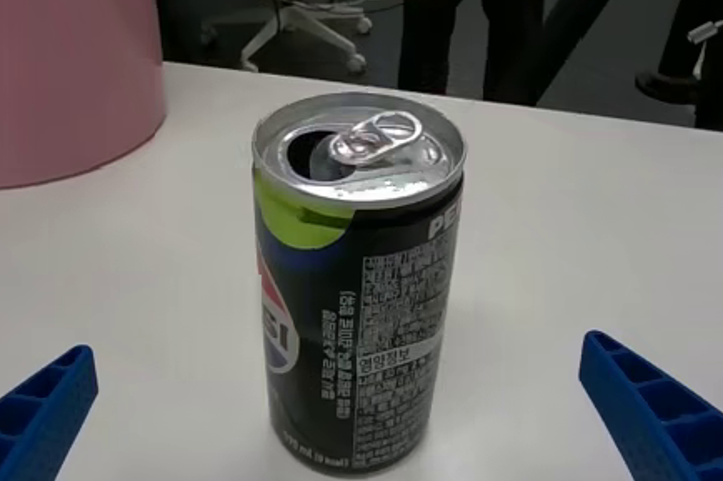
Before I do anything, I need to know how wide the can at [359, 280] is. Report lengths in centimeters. 4.9
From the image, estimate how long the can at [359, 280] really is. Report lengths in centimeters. 11.4
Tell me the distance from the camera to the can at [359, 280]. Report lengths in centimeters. 15.3
